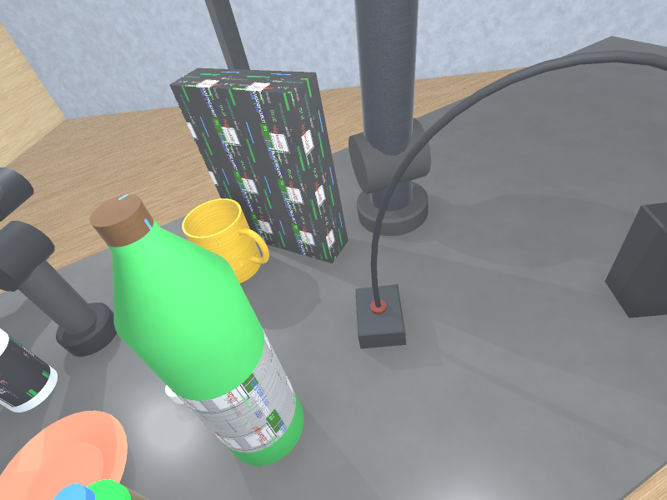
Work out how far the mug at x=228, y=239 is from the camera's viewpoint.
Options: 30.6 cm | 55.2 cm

55.2 cm

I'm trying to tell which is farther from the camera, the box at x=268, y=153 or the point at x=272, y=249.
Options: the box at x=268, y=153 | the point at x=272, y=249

the point at x=272, y=249

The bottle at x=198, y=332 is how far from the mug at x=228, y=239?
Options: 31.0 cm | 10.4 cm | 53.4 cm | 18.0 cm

31.0 cm

